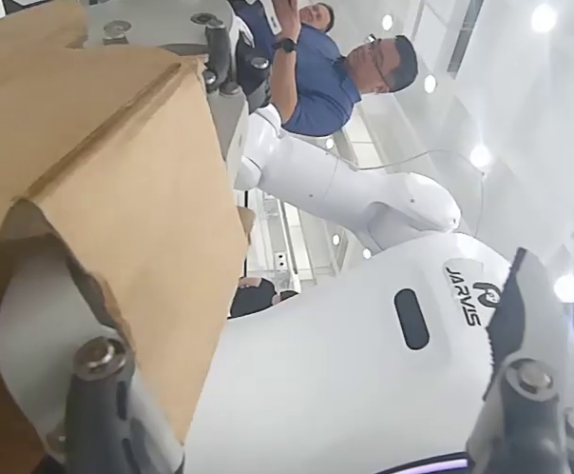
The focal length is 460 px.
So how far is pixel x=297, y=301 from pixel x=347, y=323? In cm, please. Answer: ~7.4cm.
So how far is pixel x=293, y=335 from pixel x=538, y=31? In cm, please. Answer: ~498.0cm.
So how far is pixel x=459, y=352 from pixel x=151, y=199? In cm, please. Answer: ~34.6cm.
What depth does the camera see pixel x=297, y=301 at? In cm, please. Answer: ~51.1cm.
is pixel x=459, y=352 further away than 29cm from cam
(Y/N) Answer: Y.
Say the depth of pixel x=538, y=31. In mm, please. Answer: ~4250mm.
